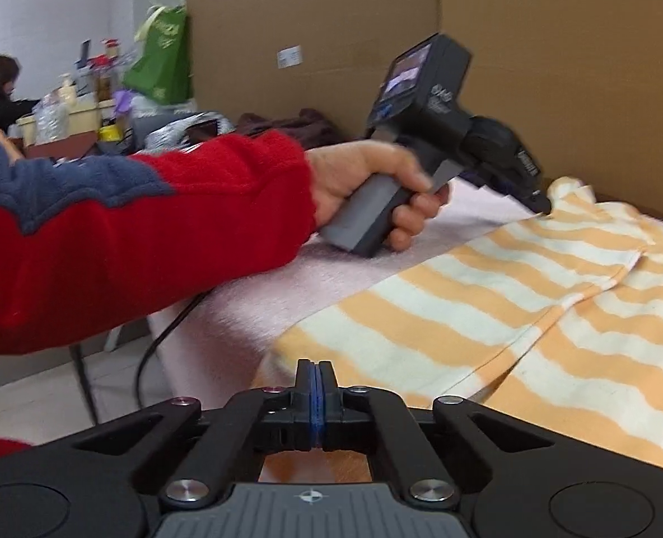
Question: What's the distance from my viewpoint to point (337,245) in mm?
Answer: Its depth is about 257mm.

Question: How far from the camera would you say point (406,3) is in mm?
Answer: Depth: 515mm.

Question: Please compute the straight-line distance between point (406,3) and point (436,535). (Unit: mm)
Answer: It comes to 633mm.

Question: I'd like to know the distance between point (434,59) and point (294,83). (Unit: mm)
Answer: About 608mm.

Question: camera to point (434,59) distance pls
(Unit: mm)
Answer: It's about 218mm away.

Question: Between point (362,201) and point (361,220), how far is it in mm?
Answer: My estimate is 12mm.

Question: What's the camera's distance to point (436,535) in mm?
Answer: 49mm.

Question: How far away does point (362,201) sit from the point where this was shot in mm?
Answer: Depth: 254mm.

